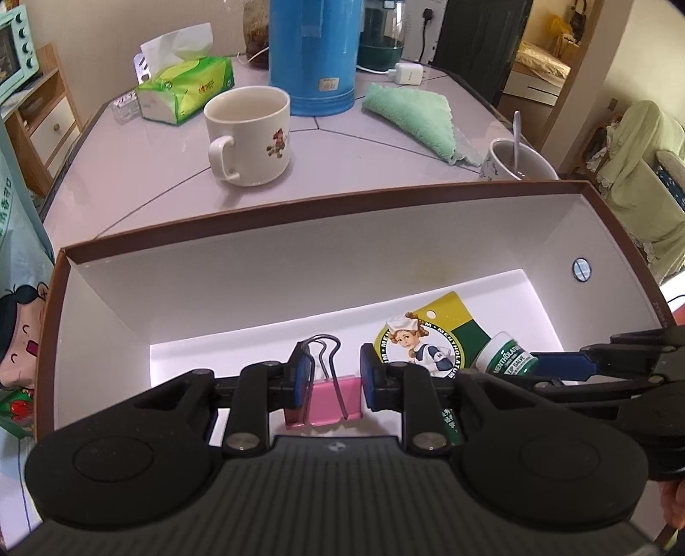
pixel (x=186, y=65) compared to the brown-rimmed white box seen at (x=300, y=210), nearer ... the brown-rimmed white box seen at (x=300, y=210)
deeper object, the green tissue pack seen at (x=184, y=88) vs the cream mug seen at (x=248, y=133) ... the green tissue pack
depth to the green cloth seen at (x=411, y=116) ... 0.377 m
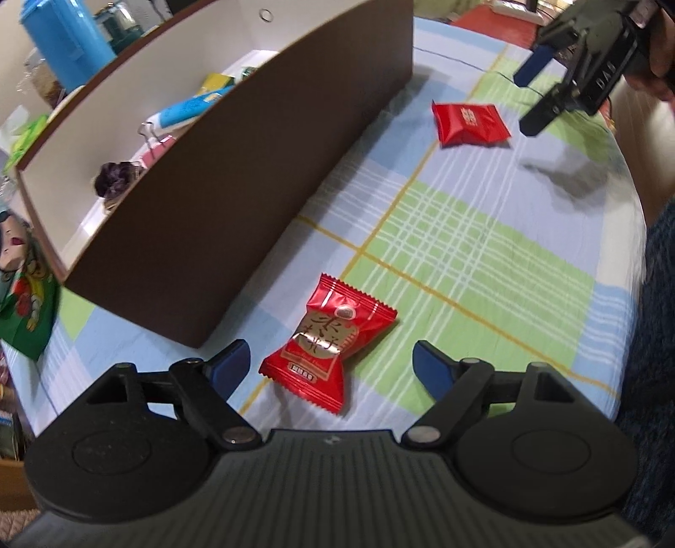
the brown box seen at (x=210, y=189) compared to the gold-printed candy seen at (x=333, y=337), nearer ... the brown box
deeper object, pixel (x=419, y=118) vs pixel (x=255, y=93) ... pixel (x=419, y=118)
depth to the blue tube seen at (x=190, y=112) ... 0.275 m
